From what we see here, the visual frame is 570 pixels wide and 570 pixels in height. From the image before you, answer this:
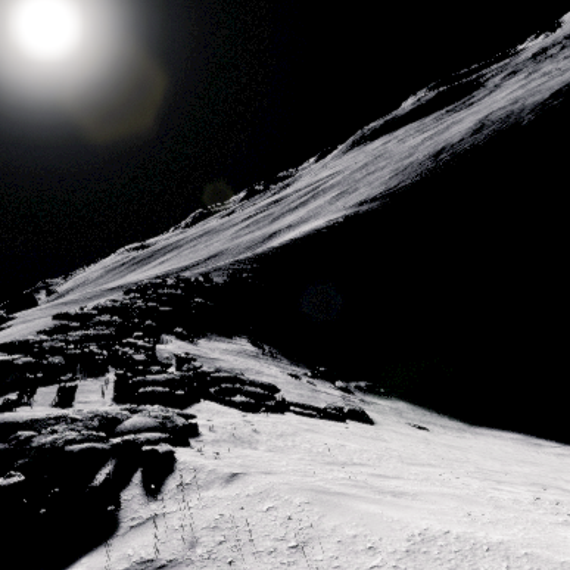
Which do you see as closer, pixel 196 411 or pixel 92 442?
pixel 92 442

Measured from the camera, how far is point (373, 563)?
16.1ft

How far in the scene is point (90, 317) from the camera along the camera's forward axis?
2547 centimetres

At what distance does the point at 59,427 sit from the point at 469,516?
6.48 metres

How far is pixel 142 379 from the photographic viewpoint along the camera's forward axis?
46.5ft

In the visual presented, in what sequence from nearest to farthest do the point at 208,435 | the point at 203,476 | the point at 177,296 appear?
the point at 203,476 → the point at 208,435 → the point at 177,296

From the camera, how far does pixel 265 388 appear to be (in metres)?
16.9

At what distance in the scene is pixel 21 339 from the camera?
765 inches

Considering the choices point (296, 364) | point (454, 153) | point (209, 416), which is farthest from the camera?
point (454, 153)

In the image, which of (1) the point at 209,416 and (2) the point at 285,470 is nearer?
(2) the point at 285,470

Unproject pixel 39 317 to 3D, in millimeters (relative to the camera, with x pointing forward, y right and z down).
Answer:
(68236, -36281, 4708)

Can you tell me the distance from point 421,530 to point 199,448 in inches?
188

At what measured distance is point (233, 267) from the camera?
47.1 m

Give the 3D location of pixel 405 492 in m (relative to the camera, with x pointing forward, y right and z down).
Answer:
(7.47, 1.78, 3.08)

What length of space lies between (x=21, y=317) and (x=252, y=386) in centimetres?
6906

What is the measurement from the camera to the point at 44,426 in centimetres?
826

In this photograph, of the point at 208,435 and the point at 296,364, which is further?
the point at 296,364

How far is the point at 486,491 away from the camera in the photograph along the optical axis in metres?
8.66

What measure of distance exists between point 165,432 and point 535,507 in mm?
6266

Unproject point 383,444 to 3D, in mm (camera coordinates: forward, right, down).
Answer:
(13176, 2588, 4199)

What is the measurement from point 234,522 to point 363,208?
209ft

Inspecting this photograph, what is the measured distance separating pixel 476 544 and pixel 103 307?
84.6 feet

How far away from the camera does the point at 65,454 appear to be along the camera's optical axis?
712 centimetres
